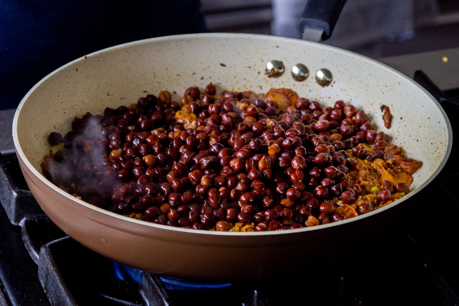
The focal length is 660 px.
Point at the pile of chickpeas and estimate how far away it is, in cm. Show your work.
Position in the image: (220, 160)
Opposite edges: (44, 160), (408, 188)
Apparent size = sqrt((408 - 44)^2 + (188 - 160)^2) = 365 px
True size: about 25.2 cm
Depth = focal length * true size / apparent size = 660 * 25.2 / 365 = 45.6 cm
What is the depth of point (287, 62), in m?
0.53
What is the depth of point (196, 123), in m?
0.51
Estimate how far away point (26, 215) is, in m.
0.43
